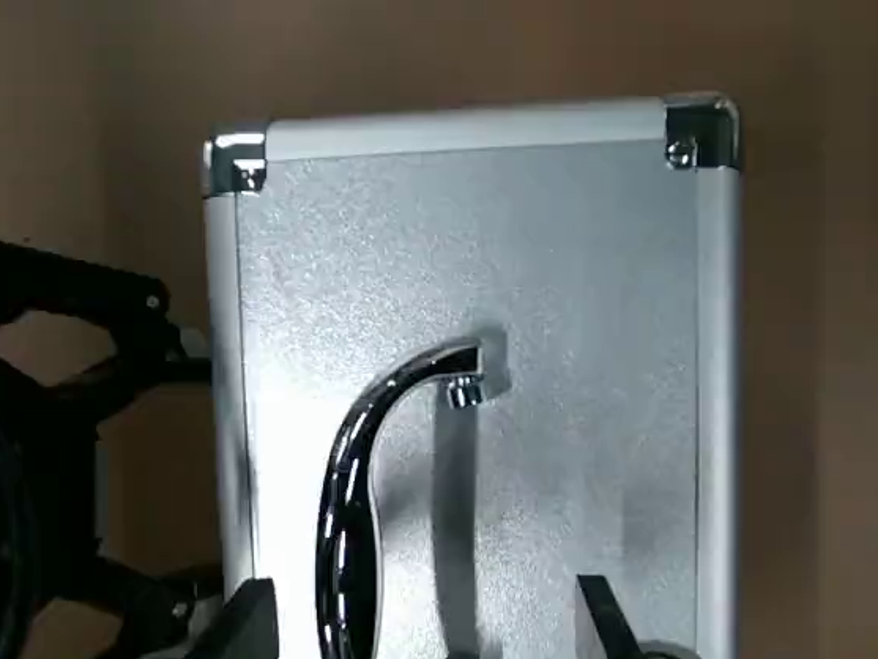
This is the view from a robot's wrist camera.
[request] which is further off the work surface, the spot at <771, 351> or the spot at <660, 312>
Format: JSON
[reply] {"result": "spot at <660, 312>"}
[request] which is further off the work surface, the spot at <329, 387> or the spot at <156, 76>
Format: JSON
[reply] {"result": "spot at <329, 387>"}
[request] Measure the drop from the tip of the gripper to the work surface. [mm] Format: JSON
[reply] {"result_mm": 179}
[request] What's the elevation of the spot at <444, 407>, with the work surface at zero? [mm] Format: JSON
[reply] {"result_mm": 152}
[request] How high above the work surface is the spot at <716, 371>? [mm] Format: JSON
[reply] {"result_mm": 149}
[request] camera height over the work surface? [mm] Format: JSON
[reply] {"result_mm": 329}
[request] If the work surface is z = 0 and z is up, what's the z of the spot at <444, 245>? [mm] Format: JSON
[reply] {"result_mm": 152}
